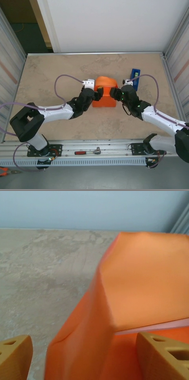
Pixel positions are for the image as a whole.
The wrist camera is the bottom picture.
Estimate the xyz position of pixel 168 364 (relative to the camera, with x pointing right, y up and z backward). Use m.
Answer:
(0.029, -0.032, -0.064)

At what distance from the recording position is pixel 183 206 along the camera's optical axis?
658mm

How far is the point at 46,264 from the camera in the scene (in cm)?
35.1

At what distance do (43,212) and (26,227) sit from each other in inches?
2.97

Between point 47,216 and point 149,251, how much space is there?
1.543 feet

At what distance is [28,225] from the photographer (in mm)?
497

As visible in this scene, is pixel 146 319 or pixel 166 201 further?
pixel 166 201

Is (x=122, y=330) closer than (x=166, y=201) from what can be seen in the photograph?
Yes

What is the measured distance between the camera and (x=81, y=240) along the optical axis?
1.524ft

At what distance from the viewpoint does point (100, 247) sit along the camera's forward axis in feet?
1.516

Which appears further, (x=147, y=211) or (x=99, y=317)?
(x=147, y=211)

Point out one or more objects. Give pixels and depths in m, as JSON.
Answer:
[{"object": "pale pink strip", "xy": [171, 325], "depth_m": 0.111}]

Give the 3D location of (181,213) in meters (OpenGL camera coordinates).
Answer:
(0.363, 0.301, -0.667)

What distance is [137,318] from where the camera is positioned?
104 millimetres

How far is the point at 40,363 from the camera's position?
0.210m

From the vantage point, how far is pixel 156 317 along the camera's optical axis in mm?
109

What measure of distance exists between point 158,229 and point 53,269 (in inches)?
23.54

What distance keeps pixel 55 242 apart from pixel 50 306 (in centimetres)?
21.8
